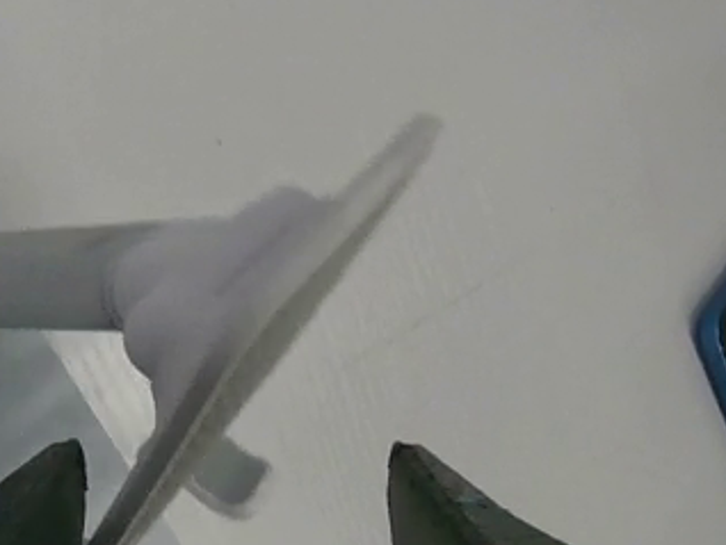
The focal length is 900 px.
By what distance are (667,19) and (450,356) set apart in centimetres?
19.8

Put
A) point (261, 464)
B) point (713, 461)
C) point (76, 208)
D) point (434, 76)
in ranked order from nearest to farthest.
point (76, 208), point (261, 464), point (434, 76), point (713, 461)

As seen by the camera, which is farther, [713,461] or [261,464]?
[713,461]

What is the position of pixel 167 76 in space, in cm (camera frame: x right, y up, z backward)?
(-5.2, 5.1, -23.6)

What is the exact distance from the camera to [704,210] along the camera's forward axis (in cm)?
40.9

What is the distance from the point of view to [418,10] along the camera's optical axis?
303mm

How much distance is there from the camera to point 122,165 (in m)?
0.224

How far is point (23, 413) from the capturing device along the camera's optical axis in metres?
0.198

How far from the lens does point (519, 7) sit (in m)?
0.338

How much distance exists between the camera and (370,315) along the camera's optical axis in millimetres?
274

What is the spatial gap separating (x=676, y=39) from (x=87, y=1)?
273 millimetres

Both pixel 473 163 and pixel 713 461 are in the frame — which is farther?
pixel 713 461

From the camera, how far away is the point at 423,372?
11.25 inches

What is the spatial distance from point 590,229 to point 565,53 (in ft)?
0.216

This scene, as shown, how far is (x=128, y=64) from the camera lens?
22.9 cm

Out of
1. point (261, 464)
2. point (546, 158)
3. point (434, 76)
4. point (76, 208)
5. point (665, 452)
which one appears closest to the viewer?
point (76, 208)

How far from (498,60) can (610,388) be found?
0.129 metres

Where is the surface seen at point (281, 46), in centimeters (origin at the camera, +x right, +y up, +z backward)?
(-2.4, 6.4, -26.3)

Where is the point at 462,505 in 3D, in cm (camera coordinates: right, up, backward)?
(1.2, -2.9, -11.3)

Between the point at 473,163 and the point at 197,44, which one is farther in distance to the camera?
the point at 473,163

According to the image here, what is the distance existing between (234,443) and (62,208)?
7.4 cm

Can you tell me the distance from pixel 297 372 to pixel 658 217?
0.197 meters

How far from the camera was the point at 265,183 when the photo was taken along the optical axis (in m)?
0.254
